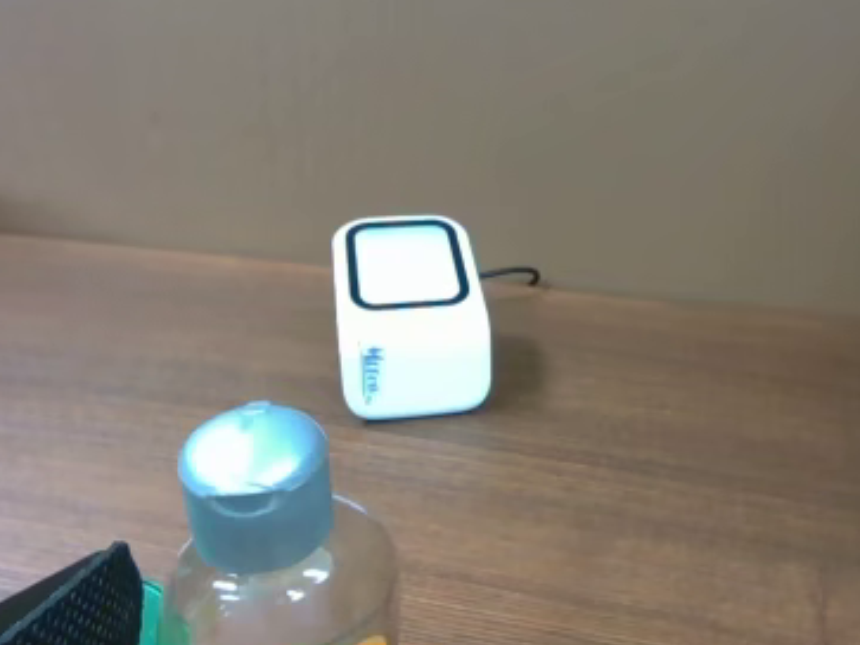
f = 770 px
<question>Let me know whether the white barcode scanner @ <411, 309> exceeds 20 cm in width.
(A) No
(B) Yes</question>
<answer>A</answer>
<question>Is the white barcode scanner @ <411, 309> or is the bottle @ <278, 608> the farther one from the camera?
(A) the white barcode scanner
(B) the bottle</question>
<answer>A</answer>
